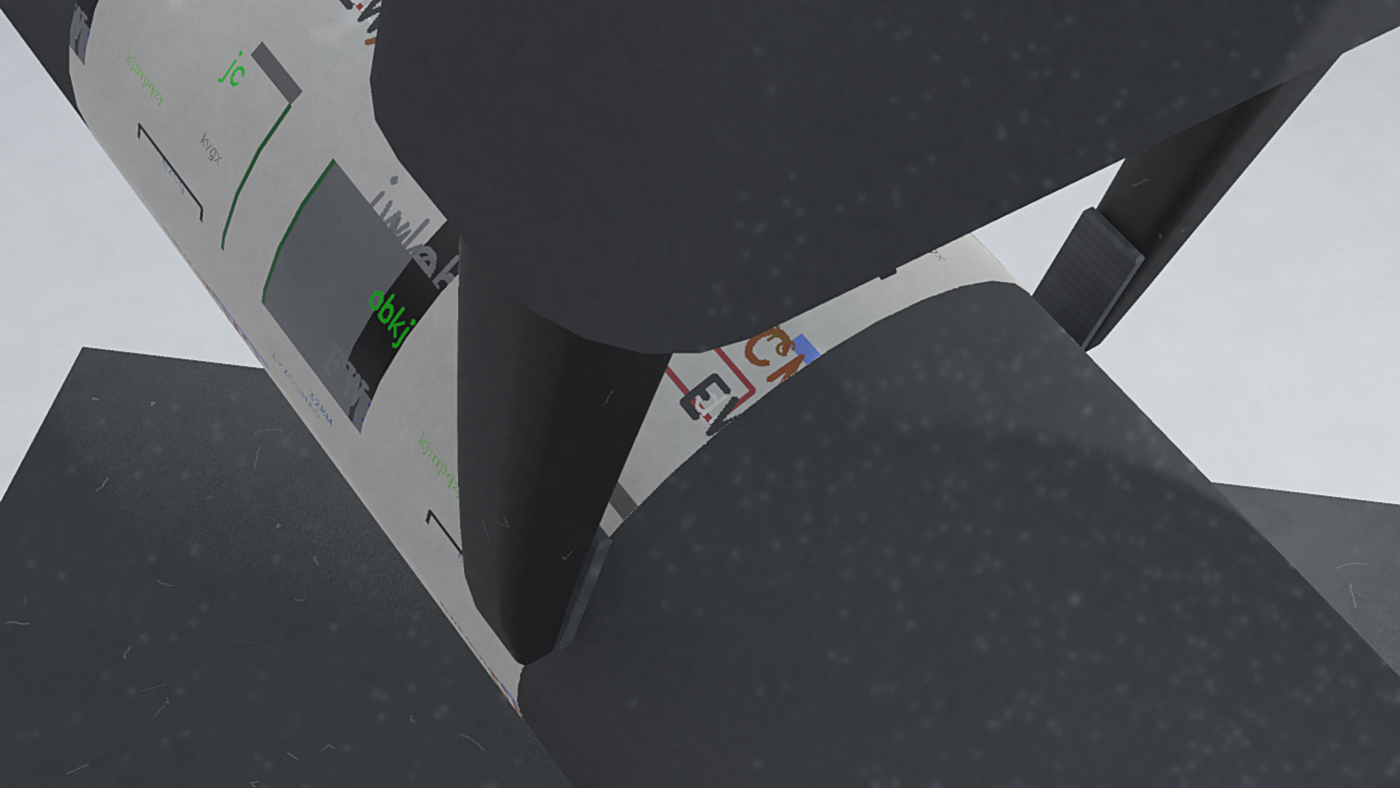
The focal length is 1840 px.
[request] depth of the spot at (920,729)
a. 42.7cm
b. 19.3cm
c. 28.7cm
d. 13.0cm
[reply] b. 19.3cm
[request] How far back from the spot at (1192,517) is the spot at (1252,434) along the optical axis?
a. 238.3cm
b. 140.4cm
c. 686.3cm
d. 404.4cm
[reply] b. 140.4cm
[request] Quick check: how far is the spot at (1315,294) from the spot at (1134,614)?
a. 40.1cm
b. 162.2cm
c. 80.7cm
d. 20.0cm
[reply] b. 162.2cm
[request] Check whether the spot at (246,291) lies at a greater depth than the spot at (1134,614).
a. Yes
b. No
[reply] a. Yes
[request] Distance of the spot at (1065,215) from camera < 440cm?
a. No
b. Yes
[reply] b. Yes
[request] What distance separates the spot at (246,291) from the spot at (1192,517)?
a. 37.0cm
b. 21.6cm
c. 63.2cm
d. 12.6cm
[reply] d. 12.6cm
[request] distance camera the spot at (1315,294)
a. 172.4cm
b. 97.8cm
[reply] a. 172.4cm
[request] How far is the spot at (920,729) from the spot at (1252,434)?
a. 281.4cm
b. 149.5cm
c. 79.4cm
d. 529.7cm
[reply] b. 149.5cm
